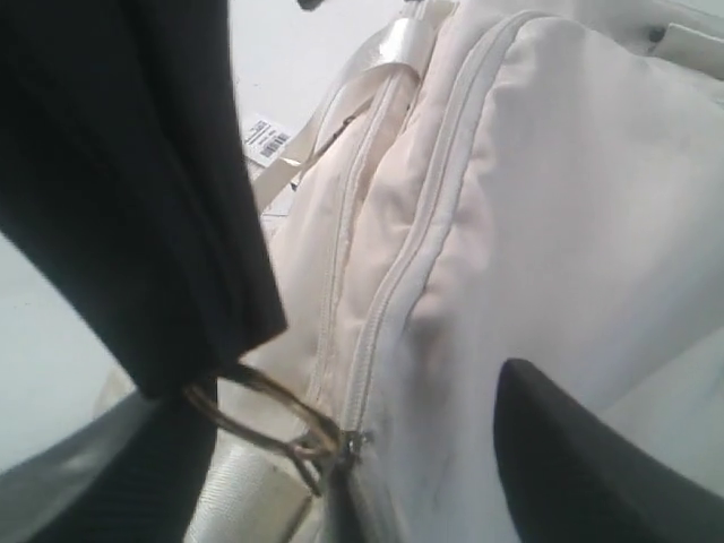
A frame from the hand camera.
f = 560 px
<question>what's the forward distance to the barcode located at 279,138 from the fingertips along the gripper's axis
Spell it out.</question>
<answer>thirty-seven centimetres</answer>
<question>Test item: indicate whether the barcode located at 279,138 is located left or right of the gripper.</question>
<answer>left</answer>
